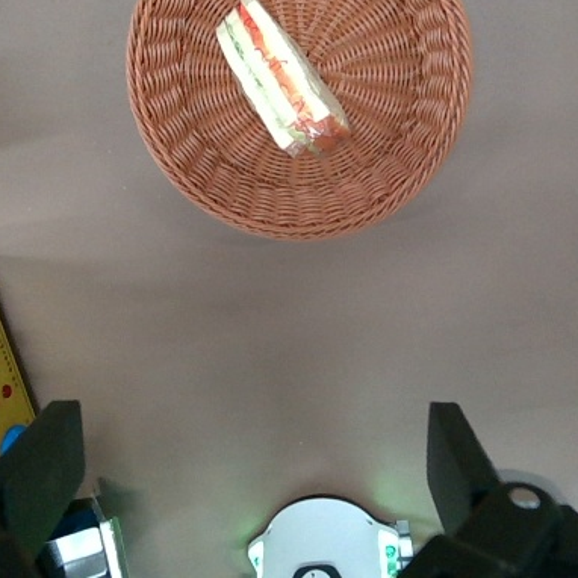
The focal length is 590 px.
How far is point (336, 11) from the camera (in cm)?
51.6
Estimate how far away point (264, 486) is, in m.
0.714
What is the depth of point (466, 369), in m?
0.650
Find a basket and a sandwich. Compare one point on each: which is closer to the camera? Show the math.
Basket: at (194, 139), depth ≈ 55.3 cm
Sandwich: at (277, 79), depth ≈ 45.4 cm
Depths: 45.4 < 55.3
Closer: sandwich
